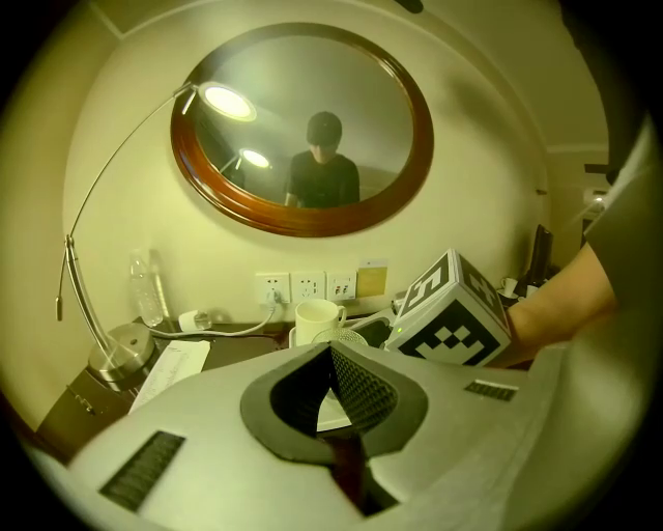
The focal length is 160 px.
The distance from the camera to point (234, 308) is 39.5 cm.
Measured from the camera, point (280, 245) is 38.9 cm away.
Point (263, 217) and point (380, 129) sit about 41.4 cm from each other.
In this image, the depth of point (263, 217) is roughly 34.0 cm.
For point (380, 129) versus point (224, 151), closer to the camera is point (224, 151).
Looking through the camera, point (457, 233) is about 52.0 cm away.
